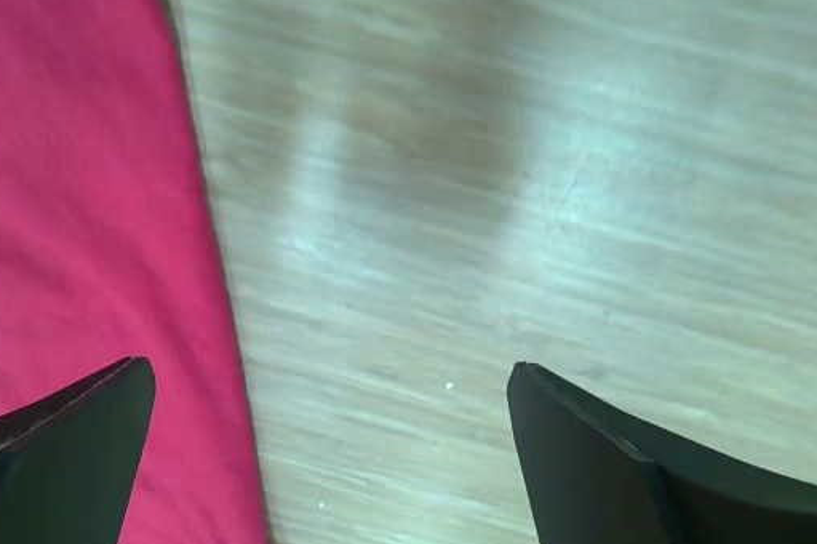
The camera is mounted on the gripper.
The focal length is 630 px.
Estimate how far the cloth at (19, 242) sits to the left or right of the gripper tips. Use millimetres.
Left 110mm

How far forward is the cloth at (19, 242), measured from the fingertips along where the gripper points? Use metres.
0.074m

